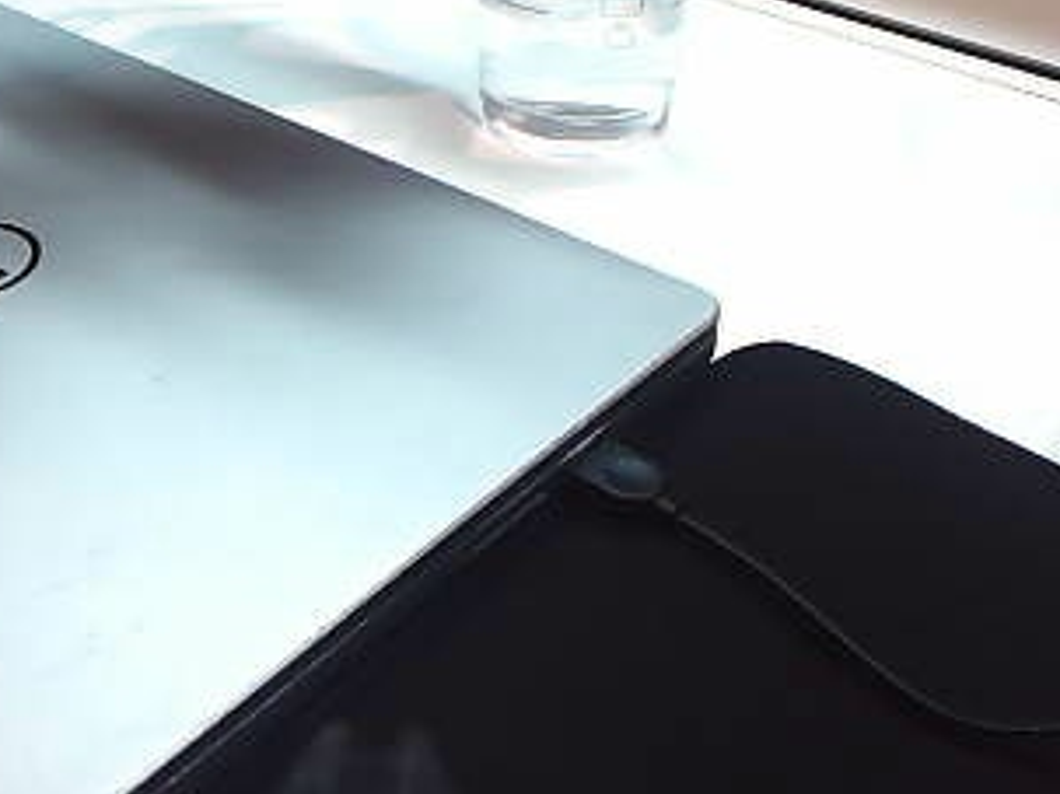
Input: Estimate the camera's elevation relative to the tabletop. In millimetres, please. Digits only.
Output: 232
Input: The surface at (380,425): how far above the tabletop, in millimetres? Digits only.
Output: 19
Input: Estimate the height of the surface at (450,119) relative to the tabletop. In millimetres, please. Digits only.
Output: 0
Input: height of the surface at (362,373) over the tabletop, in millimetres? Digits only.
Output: 19
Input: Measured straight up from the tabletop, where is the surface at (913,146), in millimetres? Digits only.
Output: 0
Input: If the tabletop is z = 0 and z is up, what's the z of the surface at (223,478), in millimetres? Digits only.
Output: 19
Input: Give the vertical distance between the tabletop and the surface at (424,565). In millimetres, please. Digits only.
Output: 16
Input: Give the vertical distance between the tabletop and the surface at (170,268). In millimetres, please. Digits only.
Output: 19
